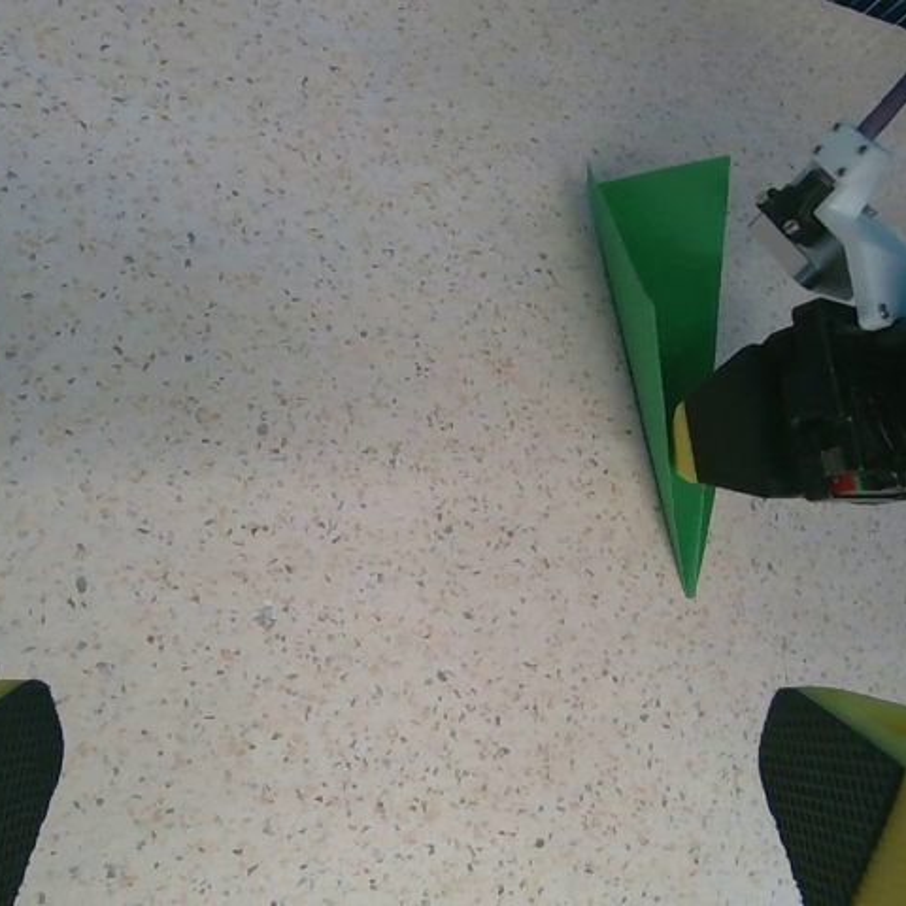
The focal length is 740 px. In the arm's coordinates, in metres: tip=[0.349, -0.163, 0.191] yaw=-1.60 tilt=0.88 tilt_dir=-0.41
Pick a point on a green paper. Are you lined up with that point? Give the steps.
Green paper: at (659, 221)
Going straight down, the gripper lands at: (196, 706)
Gap right in the picture ~ 0.205 m
Gap up in the picture ~ 0.233 m
Picture right, in the arm's axes = (cos(yaw), sin(yaw)) = (cos(-1.60), sin(-1.60)) = (-0.029, -1.000)
Picture up, in the arm's axes = (-sin(yaw), cos(yaw)) = (1.000, -0.029)
Move = gap right * picture right + gap up * picture up = 0.205 * (-0.029, -1.000) + 0.233 * (1.000, -0.029) = (0.227, -0.212) m
Target = tip + move = (0.349, -0.163) + (0.227, -0.212) = (0.576, -0.375) m
Length of the move = sqrt(0.227**2 + (-0.212)**2) = 0.311 m
Lined up (within 0.02 m)? 0.311 >= 0.02, so no
